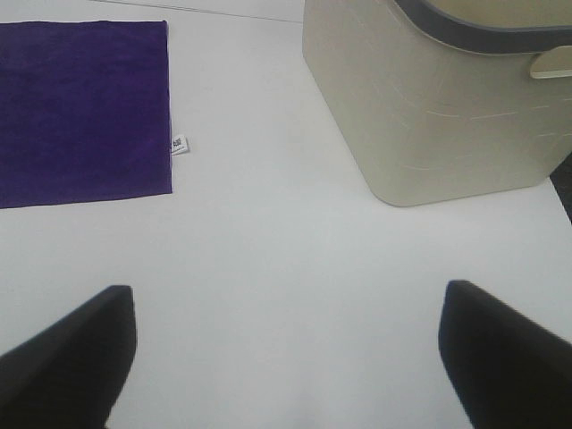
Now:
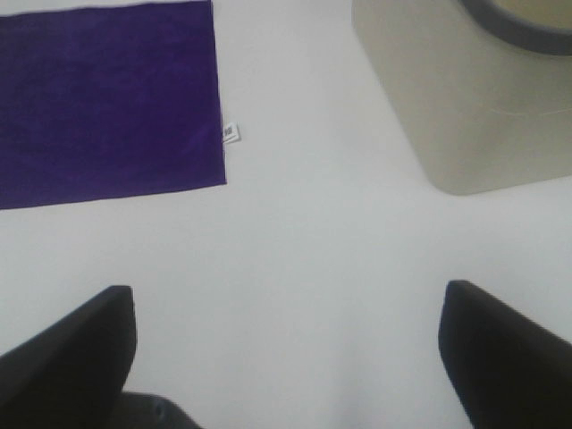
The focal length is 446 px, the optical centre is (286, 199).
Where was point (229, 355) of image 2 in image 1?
[167, 364]
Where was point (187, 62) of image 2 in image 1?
[138, 77]
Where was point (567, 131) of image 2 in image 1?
[500, 140]
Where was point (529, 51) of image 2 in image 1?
[461, 50]
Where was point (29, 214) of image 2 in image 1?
out of view
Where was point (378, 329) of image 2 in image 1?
[326, 334]
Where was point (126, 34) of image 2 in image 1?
[76, 49]
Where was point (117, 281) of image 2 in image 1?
[46, 289]
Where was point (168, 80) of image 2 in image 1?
[117, 93]
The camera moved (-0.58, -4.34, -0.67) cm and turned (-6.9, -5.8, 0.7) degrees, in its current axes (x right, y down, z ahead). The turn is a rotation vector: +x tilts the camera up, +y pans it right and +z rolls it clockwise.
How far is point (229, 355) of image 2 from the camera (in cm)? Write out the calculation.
In image 1: (167, 364)
Lens distortion: small
Without the rotation = (167, 364) rotated by (6.9, 5.8, -0.7) degrees = (219, 304)
Shift in y = 304 − 355 = -51 px
Pixels from centre = 304 − 199 = 105 px
Depth = (focal length × move down − pixels from centre × move ahead) / shift = (446 × (-4.34) − 105 × (-0.67)) / (-51) = (-1935.64 − (-70.35)) / (-51) = -1865.29 / (-51) = 36.6 cm
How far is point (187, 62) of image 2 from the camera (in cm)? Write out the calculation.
In image 1: (138, 77)
Lens distortion: small
Without the rotation = (138, 77) rotated by (6.9, 5.8, -0.7) degrees = (180, 23)
Shift in y = 23 − 62 = -39 px
Pixels from centre = 23 − 199 = -176 px
Depth = (focal length × move down − pixels from centre × move ahead) / shift = (446 × (-4.34) − (-176) × (-0.67)) / (-39) = (-1935.64 − 117.92) / (-39) = -2053.56 / (-39) = 52.7 cm
